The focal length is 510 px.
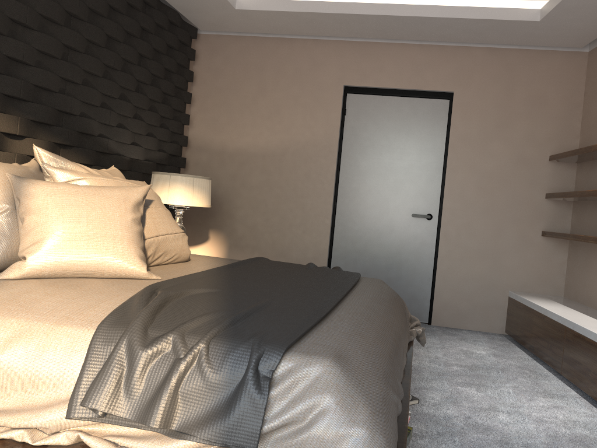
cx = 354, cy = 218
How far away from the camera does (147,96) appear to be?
4.05 metres

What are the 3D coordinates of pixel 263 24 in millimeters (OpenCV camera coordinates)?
(-798, -1698, 4475)

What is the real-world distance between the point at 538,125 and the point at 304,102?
6.90ft

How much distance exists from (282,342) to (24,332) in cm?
74

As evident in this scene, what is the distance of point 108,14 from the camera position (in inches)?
137

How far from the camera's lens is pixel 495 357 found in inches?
145

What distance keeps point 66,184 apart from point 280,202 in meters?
2.85

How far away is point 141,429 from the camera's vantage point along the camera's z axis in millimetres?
1345

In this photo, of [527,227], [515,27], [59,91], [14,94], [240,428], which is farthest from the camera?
[527,227]

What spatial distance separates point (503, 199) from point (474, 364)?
64.3 inches

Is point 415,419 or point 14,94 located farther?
point 14,94

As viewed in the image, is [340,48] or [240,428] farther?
[340,48]

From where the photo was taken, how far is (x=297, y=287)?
2085mm

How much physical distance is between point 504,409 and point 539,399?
13.1 inches

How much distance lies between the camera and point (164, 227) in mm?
2377

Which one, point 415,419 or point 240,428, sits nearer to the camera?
point 240,428

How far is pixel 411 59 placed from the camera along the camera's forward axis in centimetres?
461

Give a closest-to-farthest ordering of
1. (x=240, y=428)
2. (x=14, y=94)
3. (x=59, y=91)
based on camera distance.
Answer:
1. (x=240, y=428)
2. (x=14, y=94)
3. (x=59, y=91)

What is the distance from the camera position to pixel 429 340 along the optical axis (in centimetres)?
403

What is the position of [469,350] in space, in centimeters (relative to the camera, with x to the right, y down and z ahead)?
(85, 98, 382)

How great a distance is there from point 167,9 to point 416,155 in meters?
2.44

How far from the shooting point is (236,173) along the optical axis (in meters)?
4.85

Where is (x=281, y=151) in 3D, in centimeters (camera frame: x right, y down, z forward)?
(-68, -63, 479)
